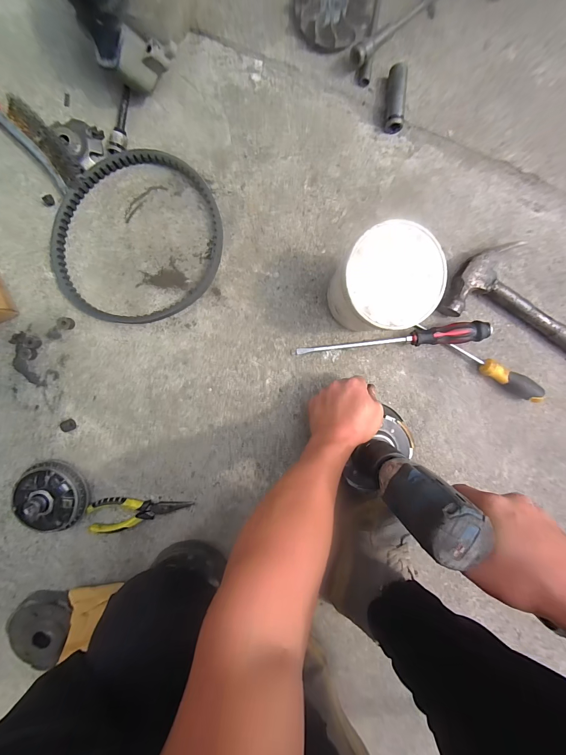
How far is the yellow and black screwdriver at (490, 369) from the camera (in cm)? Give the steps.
Edge pixels: (447, 346), (544, 394)
Real span parallel to the image plane ≈ 17.3 cm
Span in pixels = sqrt((544 - 447)^2 + (394 - 346)^2) = 108 px
Focal length ≈ 300 px
Depth = focal length * real span / span in pixels = 300 * 17.3 / 108 = 48.1 cm
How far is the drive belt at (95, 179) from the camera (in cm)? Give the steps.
Edge pixels: (137, 148), (136, 325)
Real span parallel to the image plane ≈ 26.1 cm
Span in pixels = sqrt((137 - 136)^2 + (325 - 148)^2) = 177 px
Depth = focal length * real span / span in pixels = 300 * 26.1 / 177 = 44.2 cm
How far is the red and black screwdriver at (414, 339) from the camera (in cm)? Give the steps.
Edge pixels: (295, 349), (490, 335)
Real span parallel to the image plane ≈ 30.4 cm
Span in pixels = sqrt((490 - 295)^2 + (349 - 335)^2) = 196 px
Depth = focal length * real span / span in pixels = 300 * 30.4 / 196 = 46.5 cm
